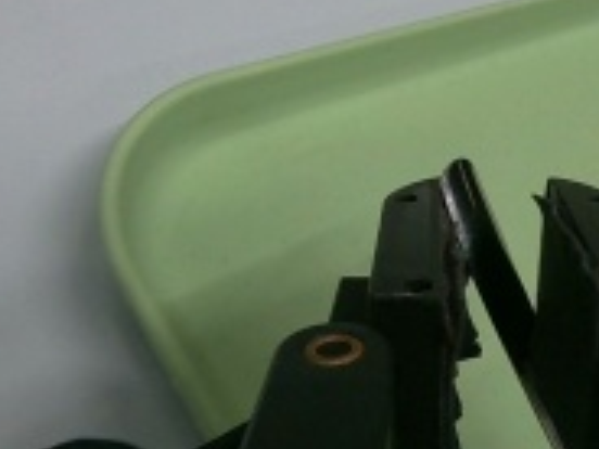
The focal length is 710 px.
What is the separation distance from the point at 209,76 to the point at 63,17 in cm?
4.2

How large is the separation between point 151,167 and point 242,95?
0.025 meters

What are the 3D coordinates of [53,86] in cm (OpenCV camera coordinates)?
(-5.0, -2.9, 15.7)

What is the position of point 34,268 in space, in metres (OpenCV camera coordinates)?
(-0.046, 0.008, 0.135)

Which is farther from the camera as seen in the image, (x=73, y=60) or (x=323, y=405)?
(x=73, y=60)

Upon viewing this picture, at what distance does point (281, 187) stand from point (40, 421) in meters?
0.062

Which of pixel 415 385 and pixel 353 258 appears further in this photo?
pixel 353 258

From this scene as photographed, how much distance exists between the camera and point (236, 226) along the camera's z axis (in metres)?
0.145

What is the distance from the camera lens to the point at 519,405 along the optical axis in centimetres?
13.7

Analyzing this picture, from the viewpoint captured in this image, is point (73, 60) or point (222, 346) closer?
point (222, 346)

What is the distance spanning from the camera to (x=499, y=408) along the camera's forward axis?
136 millimetres

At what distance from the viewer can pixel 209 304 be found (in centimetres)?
13.5

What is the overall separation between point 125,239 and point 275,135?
1.73 inches

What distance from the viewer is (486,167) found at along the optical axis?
0.170 m

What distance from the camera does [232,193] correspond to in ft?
0.488

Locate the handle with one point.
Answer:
[499,300]

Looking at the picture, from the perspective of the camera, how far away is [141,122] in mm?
138

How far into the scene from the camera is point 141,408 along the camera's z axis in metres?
0.125
